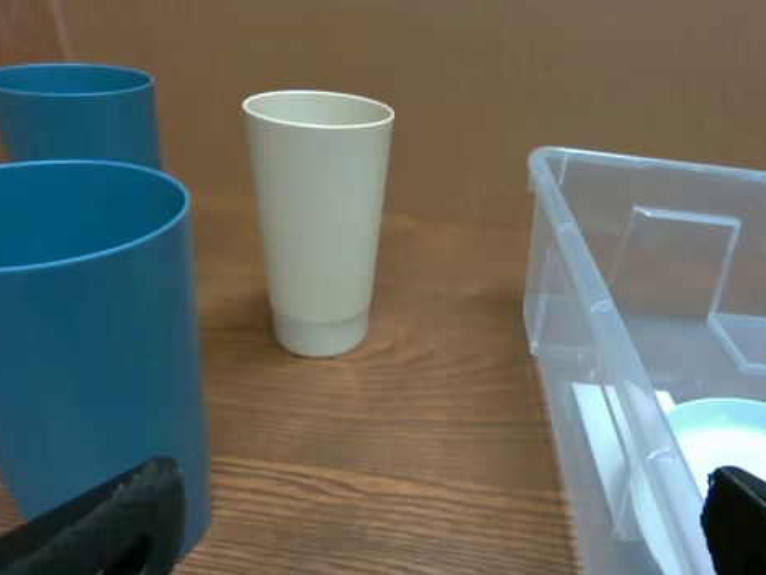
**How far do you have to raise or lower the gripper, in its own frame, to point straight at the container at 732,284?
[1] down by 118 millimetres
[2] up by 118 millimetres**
[1]

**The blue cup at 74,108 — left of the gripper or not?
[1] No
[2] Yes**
[2]

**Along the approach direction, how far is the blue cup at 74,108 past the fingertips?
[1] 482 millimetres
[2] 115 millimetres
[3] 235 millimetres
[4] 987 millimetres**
[3]

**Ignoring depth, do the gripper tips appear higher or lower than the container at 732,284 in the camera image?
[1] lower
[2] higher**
[1]

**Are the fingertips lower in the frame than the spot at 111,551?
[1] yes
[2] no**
[2]

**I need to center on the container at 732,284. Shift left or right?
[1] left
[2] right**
[2]

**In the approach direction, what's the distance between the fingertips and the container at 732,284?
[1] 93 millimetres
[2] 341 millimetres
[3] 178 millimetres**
[2]

